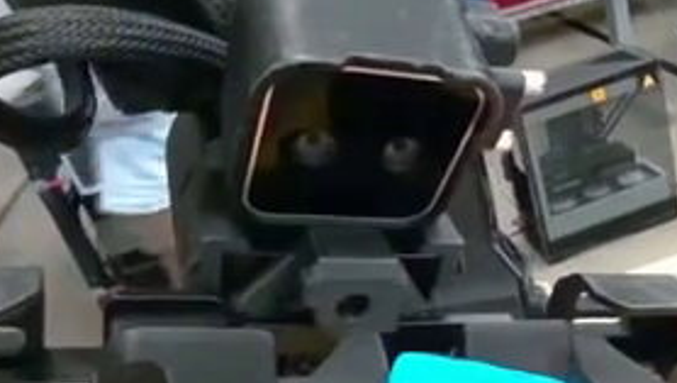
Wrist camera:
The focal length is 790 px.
When the spot at (108, 350) and the spot at (624, 184) are compared by distance to the camera, the closer is the spot at (108, 350).
Taking depth into account, the spot at (76, 289) and the spot at (312, 298) are 337.8cm apart.
From the viewpoint of this photo, the spot at (327, 218) is 17.5cm away.
When the spot at (356, 20) and the spot at (66, 274) are compared by distance to the camera, the closer is the spot at (356, 20).
